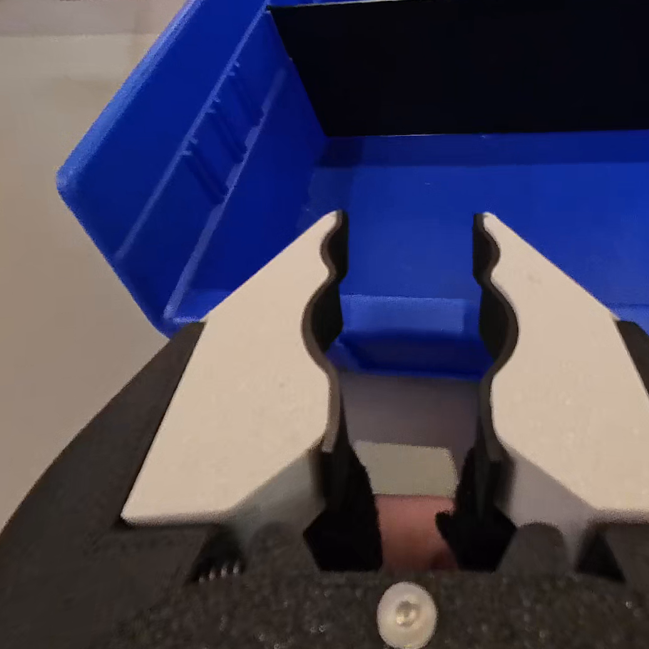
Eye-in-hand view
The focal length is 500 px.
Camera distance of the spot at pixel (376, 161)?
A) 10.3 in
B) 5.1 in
A) 10.3 in
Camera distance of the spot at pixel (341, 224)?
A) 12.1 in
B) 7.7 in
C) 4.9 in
C) 4.9 in
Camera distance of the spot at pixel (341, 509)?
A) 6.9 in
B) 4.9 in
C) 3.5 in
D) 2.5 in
A) 6.9 in
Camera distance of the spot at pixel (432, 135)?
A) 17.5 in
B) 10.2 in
B) 10.2 in
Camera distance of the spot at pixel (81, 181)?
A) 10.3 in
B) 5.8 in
B) 5.8 in
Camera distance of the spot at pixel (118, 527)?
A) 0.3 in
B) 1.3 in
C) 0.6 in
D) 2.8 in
D) 2.8 in
